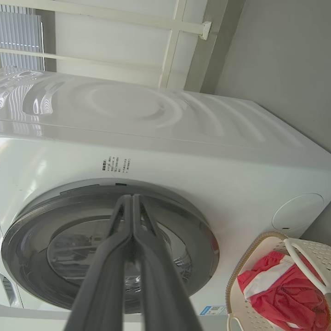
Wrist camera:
The camera sees the door @ (199,239) at a depth of 18 inches.
Of the surface at (326,137) and the surface at (24,274), the one sitting further away is the surface at (326,137).
distance from the door @ (199,239) to the surface at (246,236) is roughly 5 inches
The distance from the surface at (24,274) to the surface at (116,168) is 14 inches.
